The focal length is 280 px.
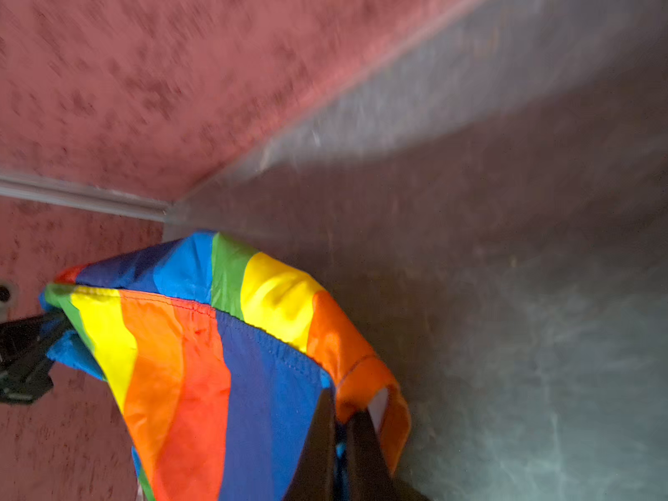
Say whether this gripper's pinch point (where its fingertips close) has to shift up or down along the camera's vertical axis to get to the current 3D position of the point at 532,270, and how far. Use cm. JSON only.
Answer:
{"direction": "up", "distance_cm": 3.9}

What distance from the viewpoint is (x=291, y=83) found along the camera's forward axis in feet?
0.928

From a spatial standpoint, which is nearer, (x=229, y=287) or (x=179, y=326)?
(x=229, y=287)

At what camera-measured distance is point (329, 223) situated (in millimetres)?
245

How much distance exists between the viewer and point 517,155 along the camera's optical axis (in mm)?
146

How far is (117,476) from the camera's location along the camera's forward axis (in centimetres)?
60.2

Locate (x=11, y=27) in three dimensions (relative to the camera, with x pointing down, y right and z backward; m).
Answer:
(-0.164, -0.253, -0.217)

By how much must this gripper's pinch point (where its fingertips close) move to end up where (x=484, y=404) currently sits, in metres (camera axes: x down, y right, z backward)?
(0.027, 0.079, -0.052)

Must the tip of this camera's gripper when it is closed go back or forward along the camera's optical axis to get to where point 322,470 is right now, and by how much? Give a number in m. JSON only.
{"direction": "back", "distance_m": 0.033}

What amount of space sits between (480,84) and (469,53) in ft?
0.075

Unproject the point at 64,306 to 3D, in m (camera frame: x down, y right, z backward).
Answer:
(0.055, -0.288, -0.302)

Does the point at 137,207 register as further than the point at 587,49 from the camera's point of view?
Yes

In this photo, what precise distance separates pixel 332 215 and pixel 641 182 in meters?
0.181

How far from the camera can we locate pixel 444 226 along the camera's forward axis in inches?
6.74

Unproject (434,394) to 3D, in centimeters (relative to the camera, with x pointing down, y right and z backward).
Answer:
(7.9, 5.9, -16.6)

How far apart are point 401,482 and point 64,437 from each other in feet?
2.321

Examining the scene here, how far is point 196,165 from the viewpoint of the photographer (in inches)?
18.38

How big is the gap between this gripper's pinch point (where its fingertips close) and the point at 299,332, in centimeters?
4.0

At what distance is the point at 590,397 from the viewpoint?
12.0cm

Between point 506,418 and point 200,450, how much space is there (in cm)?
20.9

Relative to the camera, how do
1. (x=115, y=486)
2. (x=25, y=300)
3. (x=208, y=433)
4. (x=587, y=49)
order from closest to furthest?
(x=587, y=49), (x=208, y=433), (x=25, y=300), (x=115, y=486)

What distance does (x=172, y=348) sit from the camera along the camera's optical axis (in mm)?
241

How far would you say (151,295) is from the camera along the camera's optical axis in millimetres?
238

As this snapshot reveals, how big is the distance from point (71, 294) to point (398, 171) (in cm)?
34.6

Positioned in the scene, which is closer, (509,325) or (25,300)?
(509,325)

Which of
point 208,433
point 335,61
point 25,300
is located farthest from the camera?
point 25,300
